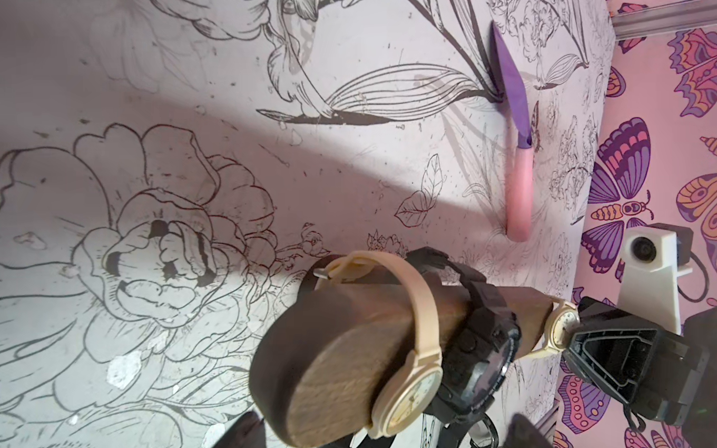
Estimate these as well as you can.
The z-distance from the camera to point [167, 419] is 0.161 metres.
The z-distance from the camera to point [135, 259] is 0.146 metres.
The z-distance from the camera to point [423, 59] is 0.255 metres.
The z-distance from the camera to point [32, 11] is 0.119 metres.
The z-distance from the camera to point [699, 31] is 0.612 metres.
